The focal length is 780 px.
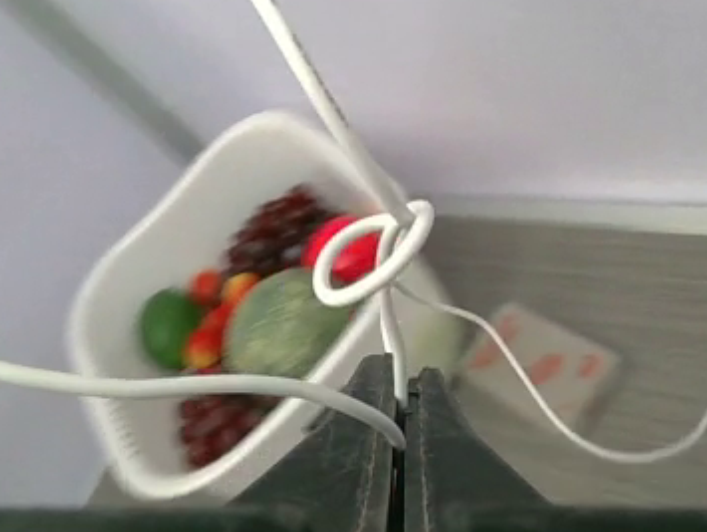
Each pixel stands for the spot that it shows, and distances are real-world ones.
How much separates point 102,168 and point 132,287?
0.589 feet

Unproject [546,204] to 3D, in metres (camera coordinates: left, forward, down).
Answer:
(-0.171, 0.681, -0.055)

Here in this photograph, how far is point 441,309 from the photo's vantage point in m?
0.601

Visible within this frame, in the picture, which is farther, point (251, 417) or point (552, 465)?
point (251, 417)

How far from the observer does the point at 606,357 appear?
0.527 meters

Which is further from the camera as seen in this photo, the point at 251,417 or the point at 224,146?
the point at 224,146

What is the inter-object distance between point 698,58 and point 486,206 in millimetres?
274

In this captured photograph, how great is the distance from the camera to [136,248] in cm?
77.5

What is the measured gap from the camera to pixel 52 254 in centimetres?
85.5

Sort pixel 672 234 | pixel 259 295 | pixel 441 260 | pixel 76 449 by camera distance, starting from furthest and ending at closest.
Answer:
pixel 76 449 > pixel 441 260 > pixel 259 295 > pixel 672 234

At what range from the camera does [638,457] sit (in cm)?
50.0

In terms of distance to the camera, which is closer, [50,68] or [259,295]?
[259,295]

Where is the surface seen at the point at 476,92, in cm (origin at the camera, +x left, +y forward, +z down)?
(-9.9, 61.7, -13.7)

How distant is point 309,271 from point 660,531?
614mm

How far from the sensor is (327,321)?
2.005ft

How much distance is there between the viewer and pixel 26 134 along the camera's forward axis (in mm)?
826

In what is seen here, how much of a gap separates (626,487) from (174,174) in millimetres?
649

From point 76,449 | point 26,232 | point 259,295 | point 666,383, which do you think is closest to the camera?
point 666,383

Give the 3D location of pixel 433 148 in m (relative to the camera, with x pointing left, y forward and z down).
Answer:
(-0.074, 0.719, -0.108)

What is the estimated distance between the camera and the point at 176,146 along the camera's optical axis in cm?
93.4

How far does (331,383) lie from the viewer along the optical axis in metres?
0.526

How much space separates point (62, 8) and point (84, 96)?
0.295 feet

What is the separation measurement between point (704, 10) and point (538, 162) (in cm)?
22.4
